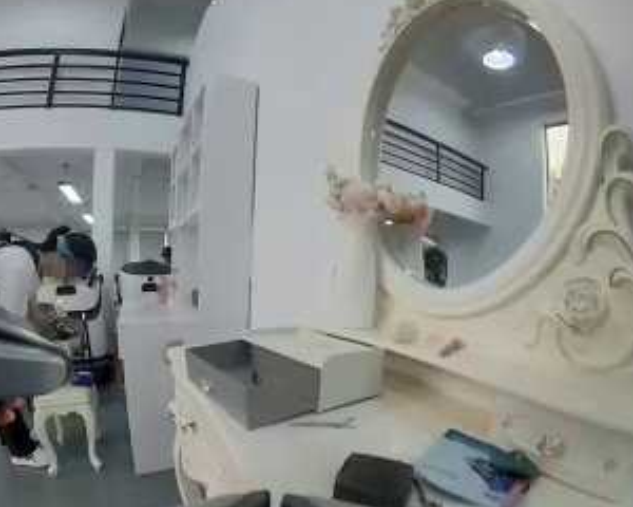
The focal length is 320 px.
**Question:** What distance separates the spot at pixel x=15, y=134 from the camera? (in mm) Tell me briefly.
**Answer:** The depth of the spot at pixel x=15, y=134 is 2562 mm.

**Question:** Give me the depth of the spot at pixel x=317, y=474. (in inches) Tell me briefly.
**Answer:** In this image, the depth of the spot at pixel x=317, y=474 is roughly 10.3 in.

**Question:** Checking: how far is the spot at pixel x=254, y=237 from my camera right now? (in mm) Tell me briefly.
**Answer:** The spot at pixel x=254, y=237 appears at a camera distance of 1472 mm.

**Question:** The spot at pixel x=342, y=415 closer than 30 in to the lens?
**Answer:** yes

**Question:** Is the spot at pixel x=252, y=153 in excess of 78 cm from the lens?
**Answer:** yes

